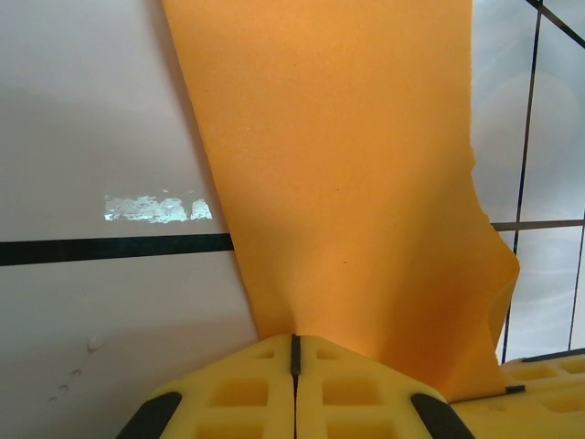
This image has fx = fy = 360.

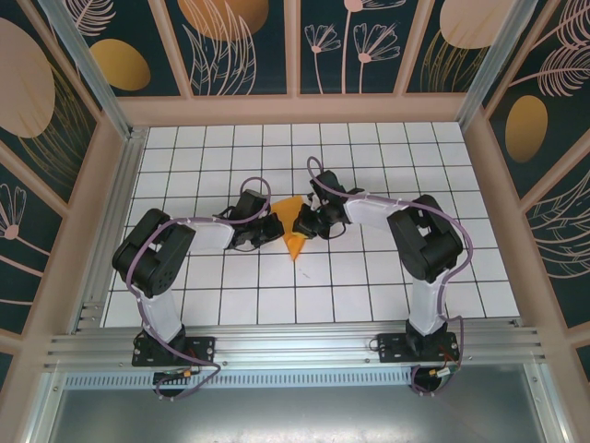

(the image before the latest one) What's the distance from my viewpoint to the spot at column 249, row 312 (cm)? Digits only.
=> 8.7
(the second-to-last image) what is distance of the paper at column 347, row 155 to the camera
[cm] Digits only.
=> 9.6
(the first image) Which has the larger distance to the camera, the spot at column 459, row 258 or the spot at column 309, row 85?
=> spot at column 459, row 258
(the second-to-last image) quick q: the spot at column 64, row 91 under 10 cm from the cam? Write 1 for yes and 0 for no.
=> 1
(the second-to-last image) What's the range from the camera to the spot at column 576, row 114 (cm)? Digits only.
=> 20.4
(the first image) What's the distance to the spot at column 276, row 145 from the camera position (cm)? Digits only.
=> 8.4
